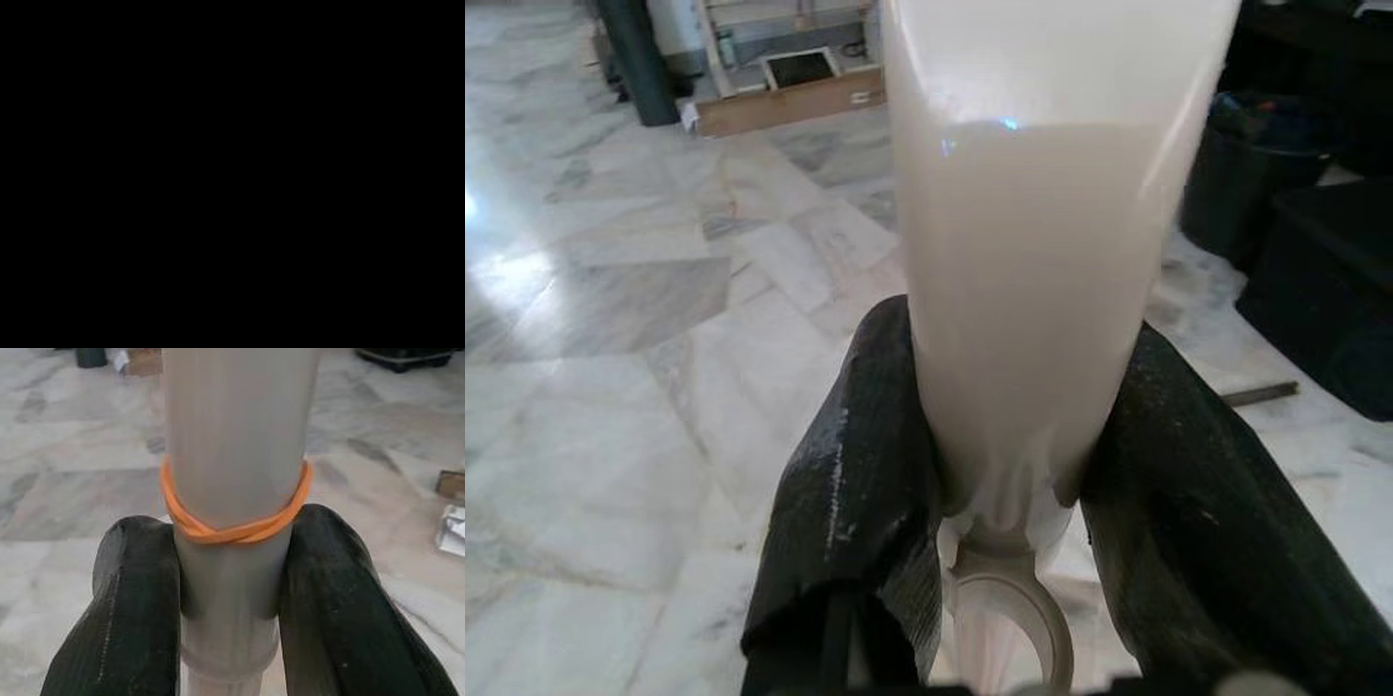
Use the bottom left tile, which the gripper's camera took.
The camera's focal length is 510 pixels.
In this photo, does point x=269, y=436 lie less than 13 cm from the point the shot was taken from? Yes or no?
Yes.

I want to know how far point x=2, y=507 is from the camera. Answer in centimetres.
130.0 cm.

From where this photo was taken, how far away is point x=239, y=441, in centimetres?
6.6 cm.

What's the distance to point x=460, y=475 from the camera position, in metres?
1.311 m.

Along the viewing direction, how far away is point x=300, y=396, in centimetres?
6.7 cm.

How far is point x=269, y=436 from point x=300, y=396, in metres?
0.007 m.

